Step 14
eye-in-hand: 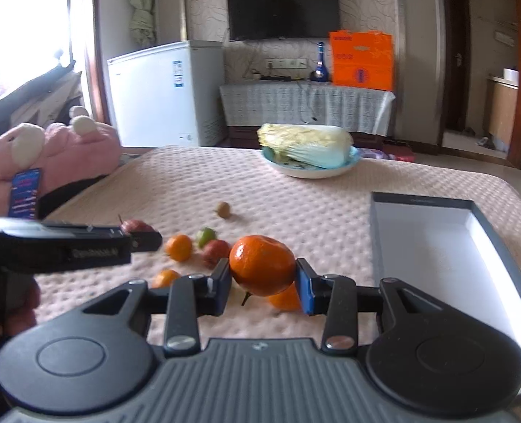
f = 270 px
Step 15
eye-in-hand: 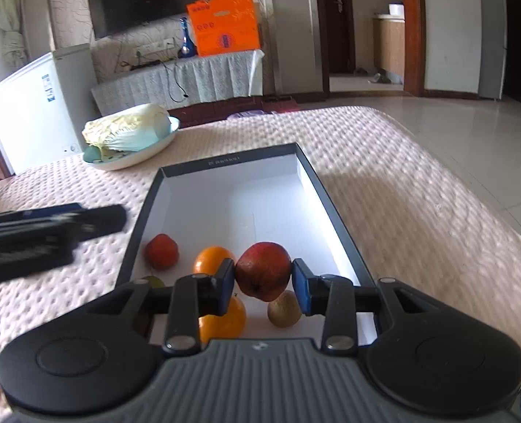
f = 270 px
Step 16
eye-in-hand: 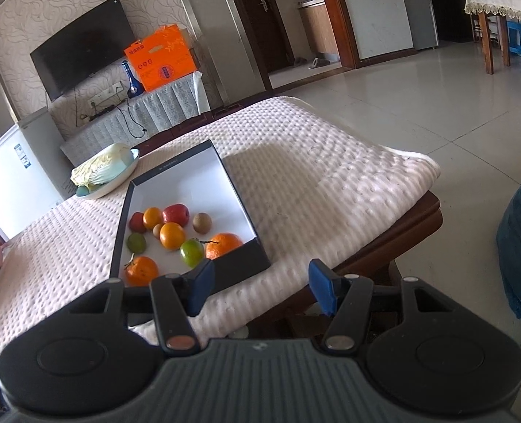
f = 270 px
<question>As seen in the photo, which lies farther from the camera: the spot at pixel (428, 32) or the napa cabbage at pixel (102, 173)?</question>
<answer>the spot at pixel (428, 32)</answer>
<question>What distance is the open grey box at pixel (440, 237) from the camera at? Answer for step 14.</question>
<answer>315 mm</answer>
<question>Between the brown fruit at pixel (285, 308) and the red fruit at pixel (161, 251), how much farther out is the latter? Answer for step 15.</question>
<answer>52 mm</answer>
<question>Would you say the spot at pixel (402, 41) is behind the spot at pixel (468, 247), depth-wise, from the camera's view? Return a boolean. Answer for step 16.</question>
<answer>true</answer>
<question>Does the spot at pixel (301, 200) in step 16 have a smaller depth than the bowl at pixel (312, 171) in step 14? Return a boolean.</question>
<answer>true</answer>
